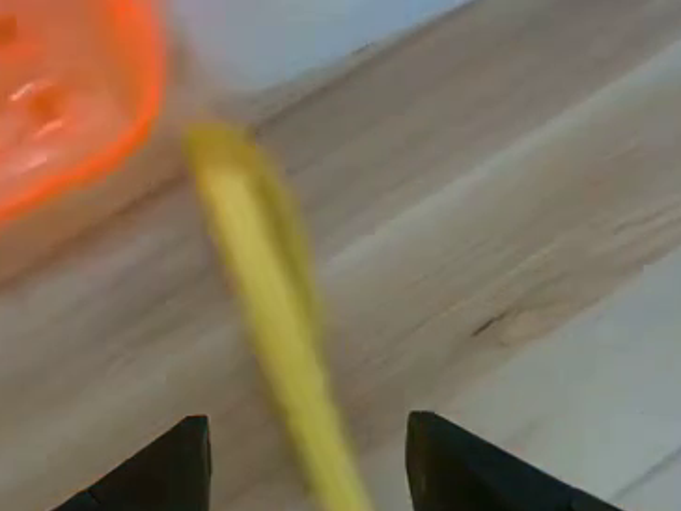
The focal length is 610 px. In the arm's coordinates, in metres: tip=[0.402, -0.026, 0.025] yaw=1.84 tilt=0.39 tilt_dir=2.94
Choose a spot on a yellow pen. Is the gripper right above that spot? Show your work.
Yellow pen: pixel (284, 351)
Where the gripper would land: (284, 422)
Gap right in the picture ≈ -0.001 m
Gap up in the picture ≈ 0.016 m
Picture right, in the arm's axes = (cos(yaw), sin(yaw)) = (cos(1.84), sin(1.84)) = (-0.266, 0.964)
Picture up, in the arm's axes = (-sin(yaw), cos(yaw)) = (-0.964, -0.266)
Move = gap right × picture right + gap up × picture up = -0.001 × (-0.266, 0.964) + 0.016 × (-0.964, -0.266) = (-0.015, -0.005) m
New position = tip + move = (0.402, -0.026) + (-0.015, -0.005) = (0.387, -0.031) m
Length of the move = √((-0.015)² + (-0.005)²) = 0.016 m
Lined up (within 0.02 m)? 0.016 < 0.02, so yes
